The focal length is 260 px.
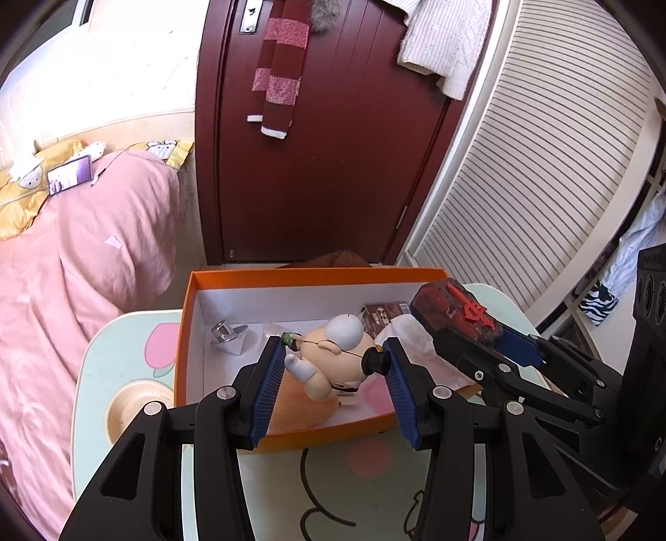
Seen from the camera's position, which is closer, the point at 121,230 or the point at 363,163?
the point at 121,230

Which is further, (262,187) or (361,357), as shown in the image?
(262,187)

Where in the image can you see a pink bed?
(63, 291)

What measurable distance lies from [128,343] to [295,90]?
1.933 ft

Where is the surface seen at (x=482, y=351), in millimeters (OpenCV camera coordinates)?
(76, 36, 108)

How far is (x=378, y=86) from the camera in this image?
562 mm

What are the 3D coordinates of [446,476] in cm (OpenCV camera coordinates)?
(2.7, 4.5, 4.1)

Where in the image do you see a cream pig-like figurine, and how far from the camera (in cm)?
(333, 354), 9.8 cm

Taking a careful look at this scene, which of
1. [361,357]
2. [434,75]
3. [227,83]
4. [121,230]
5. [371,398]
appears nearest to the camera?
[361,357]

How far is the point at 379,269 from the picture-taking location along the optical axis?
0.222 metres

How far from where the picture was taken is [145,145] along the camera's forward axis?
0.461m

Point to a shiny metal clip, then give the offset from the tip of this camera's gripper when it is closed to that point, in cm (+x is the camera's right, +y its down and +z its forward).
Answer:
(227, 333), offset (-8.8, 1.1, 7.2)

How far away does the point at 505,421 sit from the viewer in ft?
0.184

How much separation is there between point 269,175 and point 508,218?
0.708m

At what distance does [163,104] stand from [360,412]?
30.92 inches

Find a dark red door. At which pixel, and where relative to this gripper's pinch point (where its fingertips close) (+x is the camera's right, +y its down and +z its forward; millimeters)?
[325, 167], offset (-16, -378, 603)

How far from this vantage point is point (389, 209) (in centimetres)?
90.5

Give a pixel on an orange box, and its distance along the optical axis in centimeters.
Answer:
[291,276], 20.2 centimeters

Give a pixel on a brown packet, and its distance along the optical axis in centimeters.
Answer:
(383, 314), 24.0 centimeters

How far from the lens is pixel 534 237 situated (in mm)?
489

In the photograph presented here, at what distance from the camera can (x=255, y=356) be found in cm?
20.3

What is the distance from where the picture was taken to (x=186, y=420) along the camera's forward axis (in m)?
0.064

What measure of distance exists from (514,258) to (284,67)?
2.422 ft
